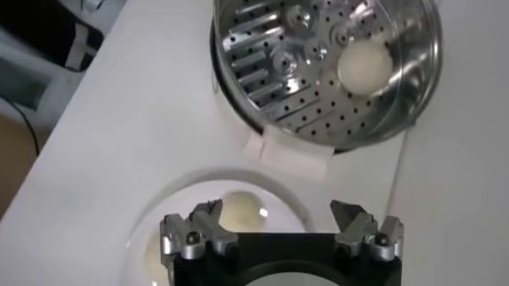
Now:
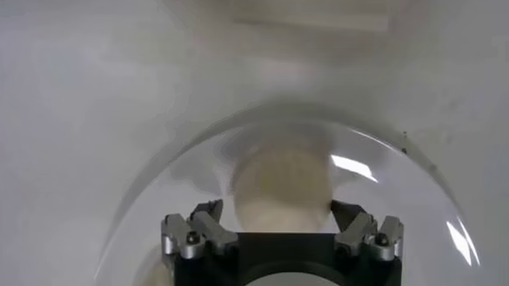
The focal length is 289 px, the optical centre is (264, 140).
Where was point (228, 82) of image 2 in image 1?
[230, 152]
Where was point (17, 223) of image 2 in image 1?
[100, 185]
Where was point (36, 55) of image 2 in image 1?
[139, 102]
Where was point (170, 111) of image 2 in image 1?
[196, 156]
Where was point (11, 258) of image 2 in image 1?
[91, 201]
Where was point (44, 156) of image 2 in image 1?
[125, 156]
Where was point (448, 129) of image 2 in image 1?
[331, 217]
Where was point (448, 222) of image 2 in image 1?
hidden
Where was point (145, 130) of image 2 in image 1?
[179, 161]
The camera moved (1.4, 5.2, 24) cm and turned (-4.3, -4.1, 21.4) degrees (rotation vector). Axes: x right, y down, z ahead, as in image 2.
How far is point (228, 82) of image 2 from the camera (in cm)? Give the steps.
In image 1: (230, 152)
Lens distortion: small
Without the rotation = (230, 152) rotated by (4.3, 4.1, -21.4) degrees = (253, 138)
Parallax in y = 138 - 82 = 56 px
Pixels from centre = 138 - 140 = -2 px
Depth = (focal length * move down - pixels from centre * move ahead) / parallax = (289 * 5.2 - (-2) * 24) / 56 = (1502.8 - (-48)) / 56 = 1550.8 / 56 = 27.7 cm
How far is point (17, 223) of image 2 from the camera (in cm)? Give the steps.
In image 1: (100, 185)
Lens distortion: small
Without the rotation = (100, 185) rotated by (4.3, 4.1, -21.4) degrees = (150, 212)
Parallax in x = 150 - 17 = 133 px
Pixels from centre = 150 - 264 = -114 px
Depth = (focal length * move right - pixels from centre * move ahead) / parallax = (289 * 1.4 - (-114) * 24) / 133 = (404.6 - (-2736)) / 133 = 3140.6 / 133 = 23.6 cm
